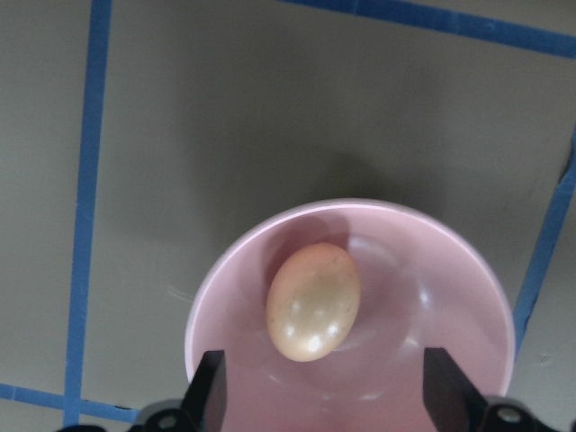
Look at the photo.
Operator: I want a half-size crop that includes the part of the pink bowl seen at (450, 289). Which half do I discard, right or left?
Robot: Left
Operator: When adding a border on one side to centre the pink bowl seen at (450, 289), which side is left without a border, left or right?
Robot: Left
